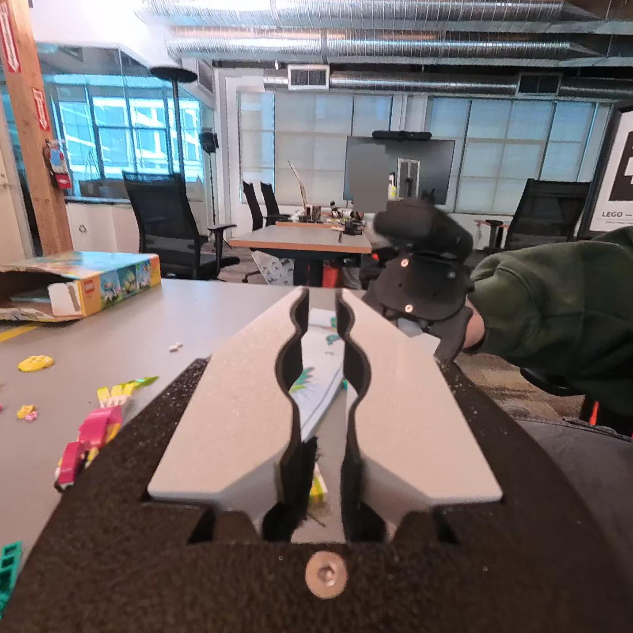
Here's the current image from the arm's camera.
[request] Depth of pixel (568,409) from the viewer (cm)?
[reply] 160.6 cm
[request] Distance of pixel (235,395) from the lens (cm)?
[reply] 8.4 cm
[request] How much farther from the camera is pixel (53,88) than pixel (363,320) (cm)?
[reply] 461.2 cm
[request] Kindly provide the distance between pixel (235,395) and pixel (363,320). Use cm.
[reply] 4.7 cm
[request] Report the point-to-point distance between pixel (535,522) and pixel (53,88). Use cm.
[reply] 648.2 cm
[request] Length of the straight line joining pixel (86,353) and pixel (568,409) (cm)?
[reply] 190.0 cm
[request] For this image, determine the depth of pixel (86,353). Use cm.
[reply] 43.0 cm
